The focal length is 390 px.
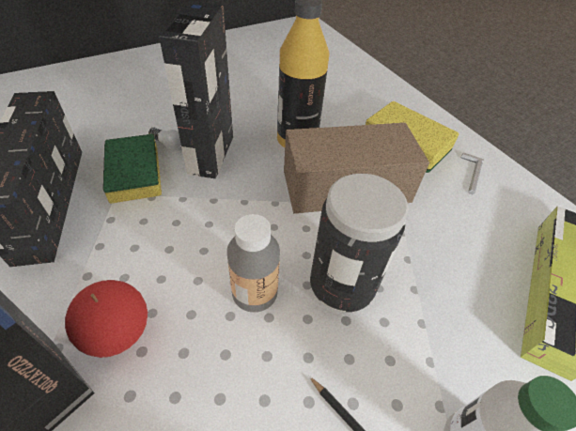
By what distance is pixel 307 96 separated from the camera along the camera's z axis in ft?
1.59

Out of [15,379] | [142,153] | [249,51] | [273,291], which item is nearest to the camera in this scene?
[15,379]

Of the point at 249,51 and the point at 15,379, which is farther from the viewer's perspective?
the point at 249,51

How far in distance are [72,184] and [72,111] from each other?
0.17 meters

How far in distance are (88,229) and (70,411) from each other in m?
0.20

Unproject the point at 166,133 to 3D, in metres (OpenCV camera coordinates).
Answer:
(-0.164, -0.111, 0.522)

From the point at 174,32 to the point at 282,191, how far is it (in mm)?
218

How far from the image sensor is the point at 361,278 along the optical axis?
336 mm

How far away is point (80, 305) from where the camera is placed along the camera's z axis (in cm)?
31.8

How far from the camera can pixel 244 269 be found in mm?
330

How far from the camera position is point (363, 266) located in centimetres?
32.1

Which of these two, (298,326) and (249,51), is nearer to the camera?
(298,326)

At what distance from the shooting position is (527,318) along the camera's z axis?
1.282 feet

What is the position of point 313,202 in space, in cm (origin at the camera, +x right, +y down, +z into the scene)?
(3.0, -1.6, 46.2)

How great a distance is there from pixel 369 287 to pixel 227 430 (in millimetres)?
171

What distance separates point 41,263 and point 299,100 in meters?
0.35

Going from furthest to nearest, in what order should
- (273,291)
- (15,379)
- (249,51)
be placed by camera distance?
(249,51), (273,291), (15,379)

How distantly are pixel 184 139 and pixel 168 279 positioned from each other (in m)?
0.17

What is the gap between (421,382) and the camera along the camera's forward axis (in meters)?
0.35

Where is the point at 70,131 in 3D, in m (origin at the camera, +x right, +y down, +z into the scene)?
(-0.279, -0.107, 0.494)

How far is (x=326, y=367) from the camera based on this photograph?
13.94 inches

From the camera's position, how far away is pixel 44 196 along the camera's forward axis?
1.330 feet

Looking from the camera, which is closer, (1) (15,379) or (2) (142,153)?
(1) (15,379)
